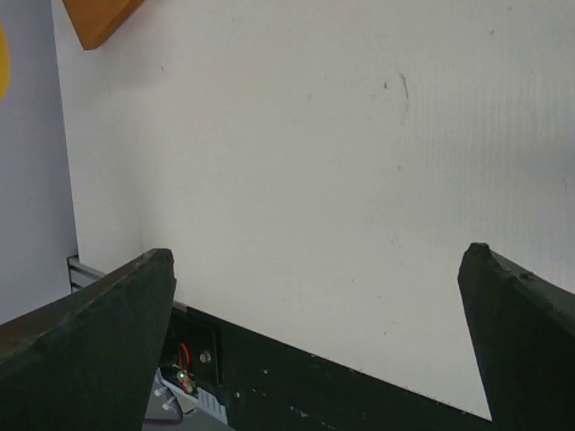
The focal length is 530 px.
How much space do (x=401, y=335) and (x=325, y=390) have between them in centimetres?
11.3

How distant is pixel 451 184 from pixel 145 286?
0.27 metres

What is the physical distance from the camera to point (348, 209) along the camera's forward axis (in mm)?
423

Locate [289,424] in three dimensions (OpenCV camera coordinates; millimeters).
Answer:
(3, 205, 528)

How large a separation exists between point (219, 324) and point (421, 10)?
0.39m

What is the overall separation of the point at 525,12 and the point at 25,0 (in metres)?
0.74

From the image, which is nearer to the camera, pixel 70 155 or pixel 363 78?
pixel 363 78

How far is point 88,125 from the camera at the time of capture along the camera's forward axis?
0.75m

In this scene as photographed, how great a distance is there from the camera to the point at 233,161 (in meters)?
0.52

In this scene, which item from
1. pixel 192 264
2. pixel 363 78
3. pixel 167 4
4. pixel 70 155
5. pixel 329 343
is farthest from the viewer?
pixel 70 155

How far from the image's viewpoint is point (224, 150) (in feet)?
1.74

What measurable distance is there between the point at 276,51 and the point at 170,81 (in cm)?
17.5

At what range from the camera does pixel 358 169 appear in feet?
1.34

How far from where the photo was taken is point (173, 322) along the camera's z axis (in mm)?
653

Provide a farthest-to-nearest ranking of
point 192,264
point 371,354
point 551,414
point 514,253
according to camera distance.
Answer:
point 192,264, point 371,354, point 514,253, point 551,414

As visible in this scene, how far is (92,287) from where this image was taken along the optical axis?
4.34 inches

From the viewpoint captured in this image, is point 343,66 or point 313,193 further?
point 313,193

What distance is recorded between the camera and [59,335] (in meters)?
0.09

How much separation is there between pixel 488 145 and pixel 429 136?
1.75 inches

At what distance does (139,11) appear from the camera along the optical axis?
605 millimetres

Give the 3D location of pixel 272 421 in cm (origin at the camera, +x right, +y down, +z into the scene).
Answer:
(-1.4, 21.0, 54.8)

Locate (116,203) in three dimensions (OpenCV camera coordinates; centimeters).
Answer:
(-22.9, -1.7, 72.7)

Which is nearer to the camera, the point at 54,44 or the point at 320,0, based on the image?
the point at 320,0
